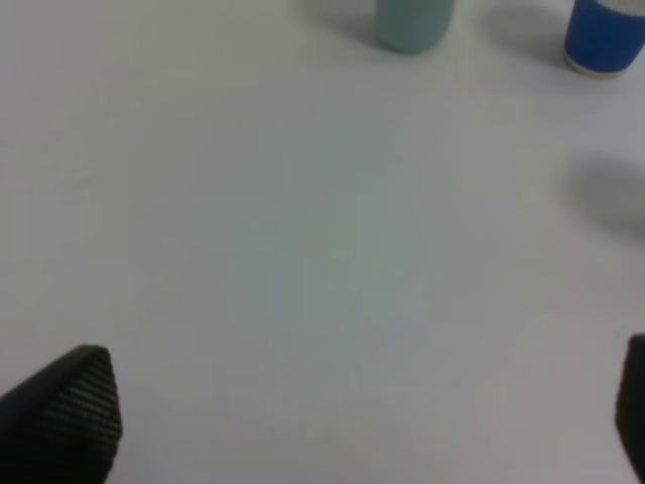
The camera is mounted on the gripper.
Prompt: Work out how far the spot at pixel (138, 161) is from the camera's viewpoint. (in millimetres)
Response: 402

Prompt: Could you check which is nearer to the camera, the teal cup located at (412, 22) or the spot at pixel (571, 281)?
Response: spot at pixel (571, 281)

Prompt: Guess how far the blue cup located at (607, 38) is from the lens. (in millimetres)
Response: 412

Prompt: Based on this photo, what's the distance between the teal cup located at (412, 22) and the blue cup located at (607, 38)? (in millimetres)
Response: 130

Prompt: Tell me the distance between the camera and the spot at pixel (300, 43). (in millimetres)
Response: 484

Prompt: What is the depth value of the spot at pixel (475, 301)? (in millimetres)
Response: 333

